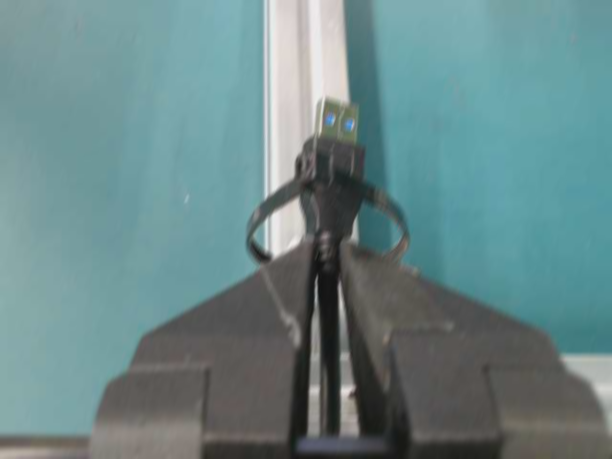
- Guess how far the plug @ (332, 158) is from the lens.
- Estimated at 160 mm.
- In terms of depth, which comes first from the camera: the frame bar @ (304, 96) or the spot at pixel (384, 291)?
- Should be the spot at pixel (384, 291).
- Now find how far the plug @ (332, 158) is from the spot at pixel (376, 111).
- Looks like 114 mm.
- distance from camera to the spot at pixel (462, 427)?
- It's 66 mm away.
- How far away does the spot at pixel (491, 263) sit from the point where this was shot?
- About 243 mm from the camera.
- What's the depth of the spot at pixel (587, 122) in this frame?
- About 279 mm.
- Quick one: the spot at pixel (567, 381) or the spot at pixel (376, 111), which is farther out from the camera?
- It's the spot at pixel (376, 111).
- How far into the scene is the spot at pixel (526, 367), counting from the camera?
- Somewhere near 73 mm.
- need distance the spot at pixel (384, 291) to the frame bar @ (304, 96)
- Around 147 mm, point to point.
